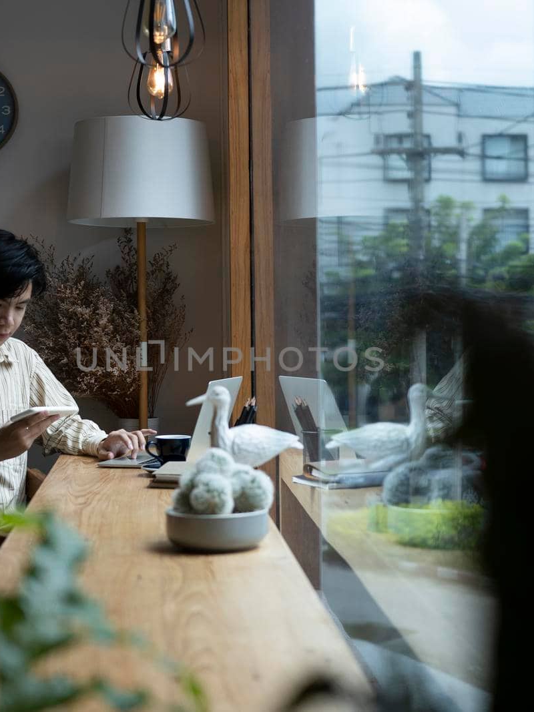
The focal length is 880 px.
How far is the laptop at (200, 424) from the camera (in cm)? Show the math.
Edge pixels: (115, 467), (240, 376)
Physical size ≈ 29.9 cm
Size in the image = √((240 − 115)² + (467 − 376)²) = 155 px
Depth = focal length × physical size / size in the image = 880 × 29.9 / 155 = 169.8 cm
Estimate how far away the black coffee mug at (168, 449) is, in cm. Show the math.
Edge pixels: (145, 448), (189, 448)
Physical size ≈ 10.8 cm
Size in the image = 189 − 145 = 44 px
Depth = focal length × physical size / size in the image = 880 × 10.8 / 44 = 216.0 cm
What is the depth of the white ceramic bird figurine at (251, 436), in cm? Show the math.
Edge pixels: (186, 403), (302, 446)
Physical size ≈ 19.9 cm
Size in the image = √((302 − 186)² + (446 − 403)²) = 124 px
Depth = focal length × physical size / size in the image = 880 × 19.9 / 124 = 141.2 cm
